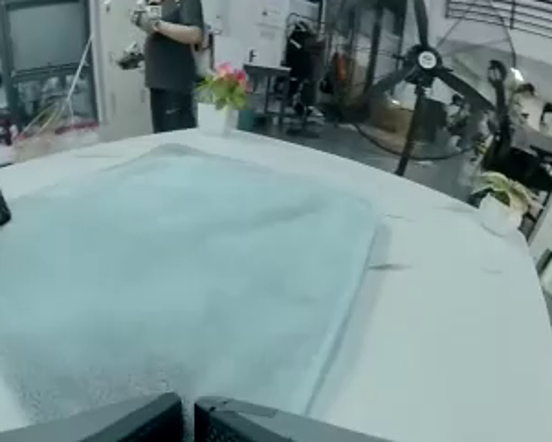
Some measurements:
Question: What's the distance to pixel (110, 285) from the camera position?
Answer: Approx. 14.3 cm

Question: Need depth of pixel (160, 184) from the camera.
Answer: Approx. 28.5 cm

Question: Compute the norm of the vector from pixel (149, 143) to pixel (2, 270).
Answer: Approx. 40.7 cm

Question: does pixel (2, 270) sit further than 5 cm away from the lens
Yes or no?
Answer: Yes

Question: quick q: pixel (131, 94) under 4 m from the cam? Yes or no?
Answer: Yes

